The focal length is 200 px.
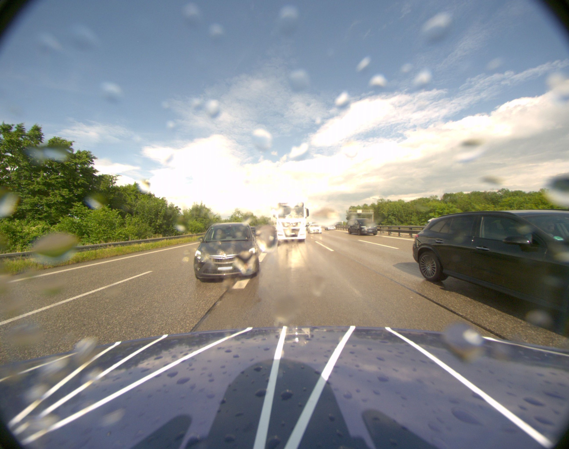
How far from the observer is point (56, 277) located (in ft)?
23.6

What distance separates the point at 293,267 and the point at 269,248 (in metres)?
6.21

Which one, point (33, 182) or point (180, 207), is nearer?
point (33, 182)

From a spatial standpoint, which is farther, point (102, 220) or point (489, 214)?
point (489, 214)

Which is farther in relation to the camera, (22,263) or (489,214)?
(489,214)

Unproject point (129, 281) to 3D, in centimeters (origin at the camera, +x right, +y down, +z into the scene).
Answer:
(-496, 174, 636)

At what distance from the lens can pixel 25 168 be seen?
14.3 m

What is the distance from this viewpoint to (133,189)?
90.6ft

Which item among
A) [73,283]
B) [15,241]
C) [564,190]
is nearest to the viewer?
[73,283]

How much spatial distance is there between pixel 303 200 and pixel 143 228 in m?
16.0

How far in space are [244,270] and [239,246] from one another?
3.03 ft

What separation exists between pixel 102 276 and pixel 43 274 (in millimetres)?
3098

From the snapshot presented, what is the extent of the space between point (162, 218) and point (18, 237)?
38.2 ft

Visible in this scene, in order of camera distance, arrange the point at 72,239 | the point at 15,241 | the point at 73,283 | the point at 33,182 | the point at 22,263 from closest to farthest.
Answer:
the point at 73,283 < the point at 22,263 < the point at 15,241 < the point at 72,239 < the point at 33,182

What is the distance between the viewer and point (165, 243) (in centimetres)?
1700

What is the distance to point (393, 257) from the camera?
29.3ft

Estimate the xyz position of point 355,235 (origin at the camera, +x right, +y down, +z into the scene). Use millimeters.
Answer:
(8004, 1042, 22926)

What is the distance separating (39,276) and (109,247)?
4.82 meters

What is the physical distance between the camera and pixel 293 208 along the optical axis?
16.8 m

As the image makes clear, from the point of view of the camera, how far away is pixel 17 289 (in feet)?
19.4

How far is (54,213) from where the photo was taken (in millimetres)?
15388

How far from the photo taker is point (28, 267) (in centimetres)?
793

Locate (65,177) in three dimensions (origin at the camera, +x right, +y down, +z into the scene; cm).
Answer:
(-1832, -414, 1662)
